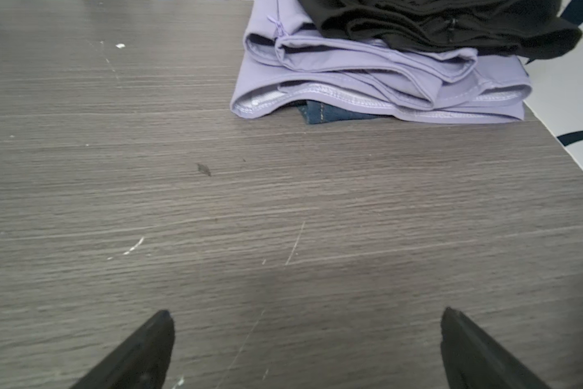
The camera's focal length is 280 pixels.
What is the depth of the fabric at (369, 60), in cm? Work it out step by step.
Physical size ≈ 22.9 cm
Opposite edges: (246, 29), (521, 100)
Apparent size = √((521 - 246)² + (100 - 29)²) = 284 px
Depth = focal length × physical size / apparent size = 280 × 22.9 / 284 = 22.6 cm
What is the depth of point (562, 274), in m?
0.168
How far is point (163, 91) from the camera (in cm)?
24.0
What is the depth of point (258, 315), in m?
0.143
